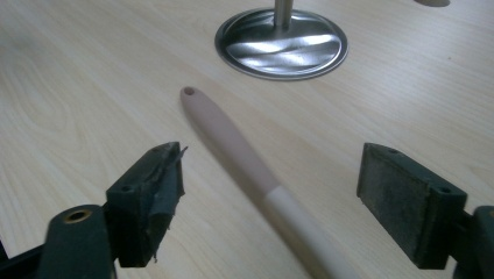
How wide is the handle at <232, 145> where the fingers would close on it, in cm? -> 2.2 centimetres
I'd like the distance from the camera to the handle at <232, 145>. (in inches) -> 7.7 inches
